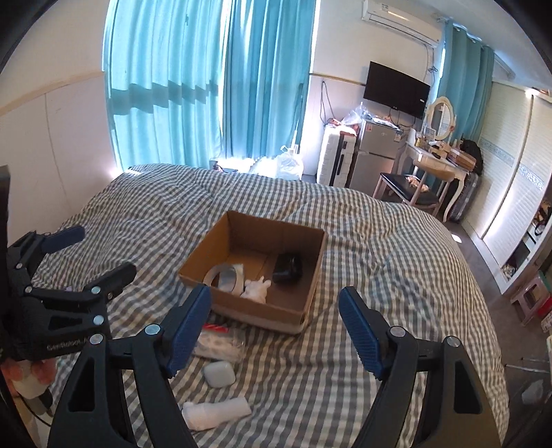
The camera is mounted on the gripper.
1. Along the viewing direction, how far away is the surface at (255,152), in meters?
Roughly 2.415 meters.
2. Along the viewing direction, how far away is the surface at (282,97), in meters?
Roughly 1.992 meters.
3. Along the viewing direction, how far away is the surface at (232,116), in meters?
Roughly 2.144 meters.
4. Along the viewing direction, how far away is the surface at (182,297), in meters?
Roughly 0.389 meters.
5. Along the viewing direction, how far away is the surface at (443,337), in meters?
Roughly 0.274 meters.
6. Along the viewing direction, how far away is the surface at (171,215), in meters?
Roughly 0.548 meters.
